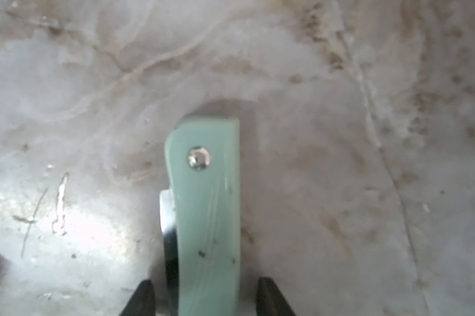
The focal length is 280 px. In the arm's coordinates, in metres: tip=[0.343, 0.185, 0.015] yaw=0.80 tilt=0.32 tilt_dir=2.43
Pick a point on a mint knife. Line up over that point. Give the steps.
Mint knife: at (205, 233)
Going straight down, the gripper lands at: (208, 294)
Error right in the image ≈ -0.001 m
Error up in the image ≈ 0.025 m
Image right, in the arm's axes = (cos(yaw), sin(yaw)) = (cos(0.80), sin(0.80)) = (0.697, 0.717)
Image up, in the arm's axes = (-sin(yaw), cos(yaw)) = (-0.717, 0.697)
Move = error right × image right + error up × image up = -0.001 × (0.697, 0.717) + 0.025 × (-0.717, 0.697) = (-0.019, 0.017) m
Goal = tip + move = (0.343, 0.185) + (-0.019, 0.017) = (0.324, 0.202) m
Length of the move = √((-0.019)² + 0.017²) = 0.025 m
Lined up before the move (within 0.02 m)? 0.025 ≥ 0.02, so no
